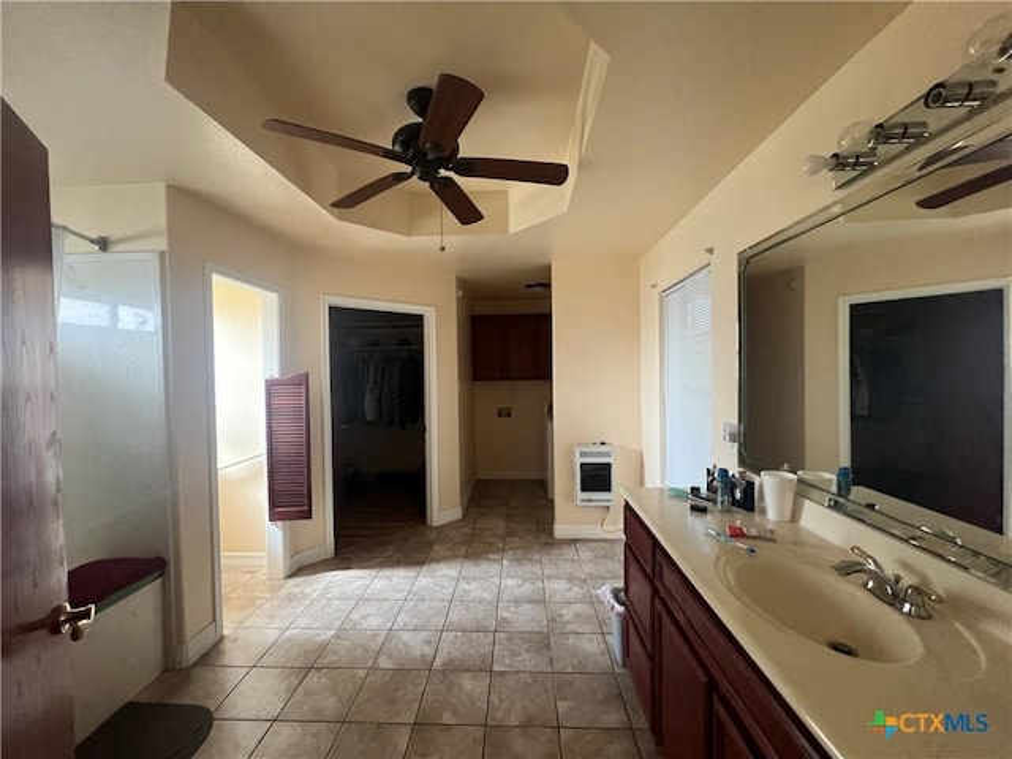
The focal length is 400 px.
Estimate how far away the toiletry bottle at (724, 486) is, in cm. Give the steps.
Edge pixels: (723, 467), (724, 510)
True size ≈ 18.6 cm
Size in pixels = √((724 − 723)² + (510 − 467)²) = 43 px
Depth = focal length × true size ÷ size in pixels = 400 × 18.6 ÷ 43 = 173.0 cm
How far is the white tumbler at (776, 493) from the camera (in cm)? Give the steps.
Edge pixels: (778, 470), (778, 522)
True size ≈ 19.9 cm
Size in pixels = 522 − 470 = 52 px
Depth = focal length × true size ÷ size in pixels = 400 × 19.9 ÷ 52 = 153.1 cm
